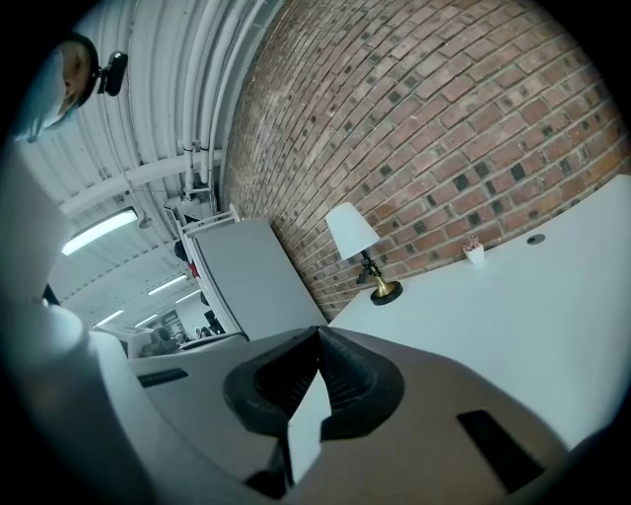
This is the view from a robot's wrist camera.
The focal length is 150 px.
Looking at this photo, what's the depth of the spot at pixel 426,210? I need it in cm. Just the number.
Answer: 42.9
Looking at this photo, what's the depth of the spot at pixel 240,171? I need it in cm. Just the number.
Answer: 125.3
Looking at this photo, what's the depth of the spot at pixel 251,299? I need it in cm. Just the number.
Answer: 80.0
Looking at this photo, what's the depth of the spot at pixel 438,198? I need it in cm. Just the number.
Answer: 38.7
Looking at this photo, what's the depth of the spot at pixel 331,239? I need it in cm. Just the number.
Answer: 78.5
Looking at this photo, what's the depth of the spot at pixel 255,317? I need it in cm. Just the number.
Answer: 77.4
